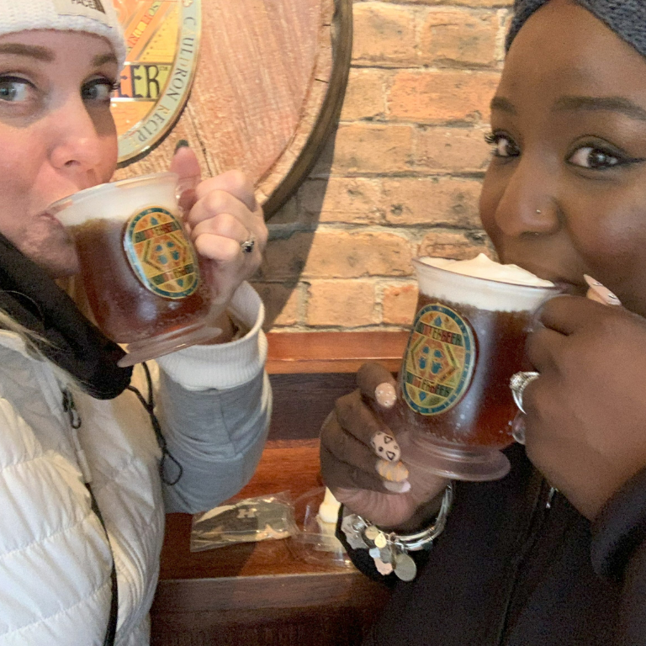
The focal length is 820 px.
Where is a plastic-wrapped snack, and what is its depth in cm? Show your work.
Location: (244, 522)
Edges: (191, 534), (293, 511)
Size in the image = sqrt((293 - 191)^2 + (534 - 511)^2) = 105 px
True size: about 9.5 cm
Distance = focal length * true size / size in the image = 820 * 9.5 / 105 = 74.2 cm
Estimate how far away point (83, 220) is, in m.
0.517
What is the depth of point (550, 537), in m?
0.520
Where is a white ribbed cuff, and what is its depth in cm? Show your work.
Location: (224, 354)
Edges: (183, 386), (264, 315)
Size in the image = sqrt((264 - 183)^2 + (386 - 315)^2) = 108 px
True size: about 7.9 cm
Distance = focal length * true size / size in the image = 820 * 7.9 / 108 = 60.0 cm
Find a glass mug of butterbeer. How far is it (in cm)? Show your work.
Location: (465, 365)
Edges: (445, 476), (484, 256)
Size in the image = sqrt((484 - 445)^2 + (476 - 256)^2) = 223 px
True size: about 13.5 cm
Distance = focal length * true size / size in the image = 820 * 13.5 / 223 = 49.6 cm
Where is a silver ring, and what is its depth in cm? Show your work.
Location: (521, 386)
Edges: (516, 405), (525, 373)
Size in the image = sqrt((525 - 516)^2 + (405 - 373)^2) = 33 px
True size: about 2.0 cm
Distance = focal length * true size / size in the image = 820 * 2.0 / 33 = 49.7 cm
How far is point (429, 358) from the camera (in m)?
0.498
